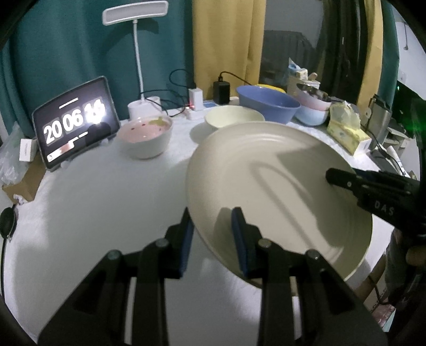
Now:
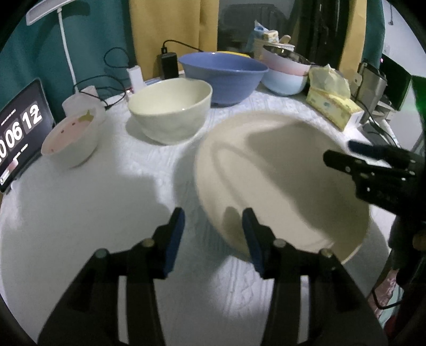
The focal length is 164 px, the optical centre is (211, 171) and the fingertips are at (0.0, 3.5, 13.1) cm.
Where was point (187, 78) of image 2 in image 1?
[244, 107]
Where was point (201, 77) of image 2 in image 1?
[254, 108]
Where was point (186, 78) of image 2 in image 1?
[243, 106]
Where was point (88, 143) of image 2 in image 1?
[159, 144]
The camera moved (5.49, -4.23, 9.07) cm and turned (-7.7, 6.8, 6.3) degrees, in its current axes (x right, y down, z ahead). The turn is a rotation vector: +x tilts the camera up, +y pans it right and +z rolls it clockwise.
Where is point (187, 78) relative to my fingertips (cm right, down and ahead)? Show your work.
In image 1: (244, 107)
Lens distortion: too large to triangulate
Depth ≈ 23.5 cm
Right of the camera ≈ -3.9 cm
Down from the camera ≈ -15.3 cm
From the fingertips = (right, down, depth) - fingertips = (-3.9, -15.3, 23.5) - (0.0, 3.5, 13.1) = (-3.9, -18.8, 10.4) cm
Is that point where the fingertips would close? no
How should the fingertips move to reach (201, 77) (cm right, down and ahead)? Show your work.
In image 1: (254, 108)
Lens distortion: too large to triangulate
Depth ≈ 22.3 cm
Right of the camera ≈ -1.7 cm
Down from the camera ≈ -14.6 cm
From the fingertips = (right, down, depth) - fingertips = (-1.7, -14.6, 22.3) - (0.0, 3.5, 13.1) = (-1.7, -18.1, 9.2) cm
Is that point where the fingertips would close? no
